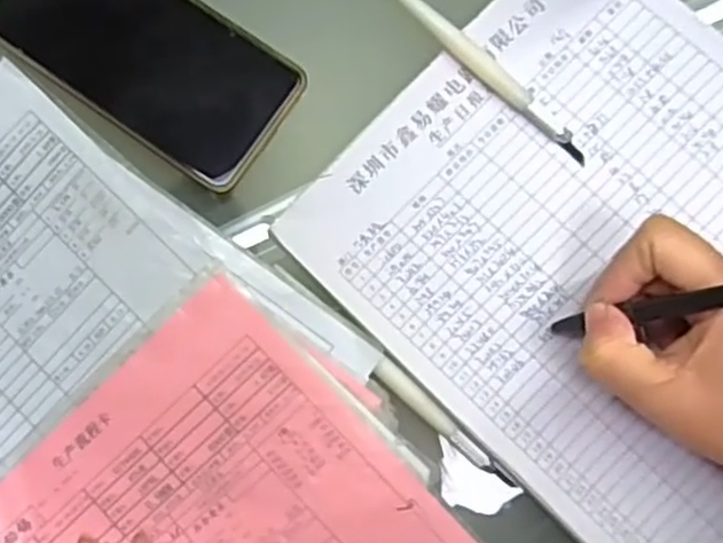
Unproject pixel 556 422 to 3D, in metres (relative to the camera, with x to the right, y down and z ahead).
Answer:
(0.087, 0.070, 0.381)

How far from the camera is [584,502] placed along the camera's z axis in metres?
0.38

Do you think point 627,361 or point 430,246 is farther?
point 430,246

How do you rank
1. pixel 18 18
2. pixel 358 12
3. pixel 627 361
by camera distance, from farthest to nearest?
1. pixel 358 12
2. pixel 18 18
3. pixel 627 361

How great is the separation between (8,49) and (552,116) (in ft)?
0.90

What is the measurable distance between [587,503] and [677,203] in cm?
14.6

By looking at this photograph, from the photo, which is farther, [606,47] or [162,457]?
[606,47]

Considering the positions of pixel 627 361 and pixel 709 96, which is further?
pixel 709 96

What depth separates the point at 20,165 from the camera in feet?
1.16

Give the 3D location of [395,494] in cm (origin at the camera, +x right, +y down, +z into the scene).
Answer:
(1.4, 10.3, 36.3)

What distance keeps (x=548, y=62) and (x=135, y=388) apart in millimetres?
256

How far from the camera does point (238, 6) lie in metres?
0.42

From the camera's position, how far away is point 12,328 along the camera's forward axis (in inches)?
13.90

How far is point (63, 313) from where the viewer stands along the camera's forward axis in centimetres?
35.4

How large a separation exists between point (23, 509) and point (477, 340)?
23.4 centimetres

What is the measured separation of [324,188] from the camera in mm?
378

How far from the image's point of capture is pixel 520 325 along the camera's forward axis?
38.5cm

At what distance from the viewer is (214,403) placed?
35.3cm

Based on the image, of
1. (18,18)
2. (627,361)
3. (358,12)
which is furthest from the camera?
(358,12)

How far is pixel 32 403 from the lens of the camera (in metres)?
0.35

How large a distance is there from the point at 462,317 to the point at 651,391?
3.35 inches

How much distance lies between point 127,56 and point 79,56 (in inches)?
0.98

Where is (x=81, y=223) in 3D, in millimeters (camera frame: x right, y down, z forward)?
(-137, -23, 354)
